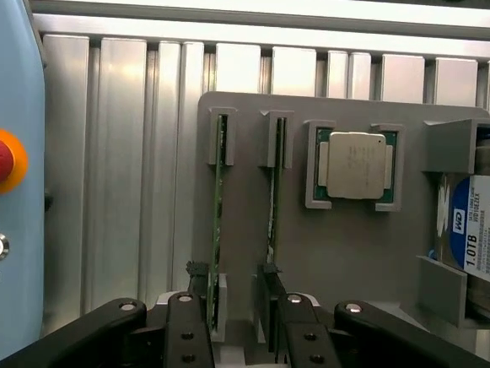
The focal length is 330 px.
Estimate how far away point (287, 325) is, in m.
0.092
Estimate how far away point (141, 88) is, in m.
0.230
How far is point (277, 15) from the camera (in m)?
0.233
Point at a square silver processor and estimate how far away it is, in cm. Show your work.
Location: (356, 160)
Endpoints: (319, 164), (391, 167)
Size in pixels = sqrt((391 - 319)**2 + (167 - 164)**2) = 72 px
Physical size ~ 4.9 cm
Depth = focal length * physical size / size in pixels = 330 * 4.9 / 72 = 22.5 cm
